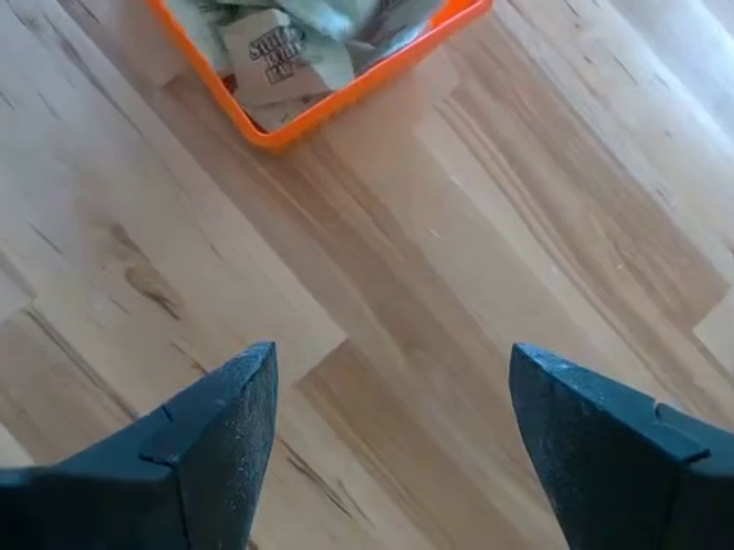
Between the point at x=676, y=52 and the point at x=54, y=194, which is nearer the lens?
the point at x=54, y=194
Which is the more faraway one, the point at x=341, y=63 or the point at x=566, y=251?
the point at x=566, y=251
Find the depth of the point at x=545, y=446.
about 3.6 inches
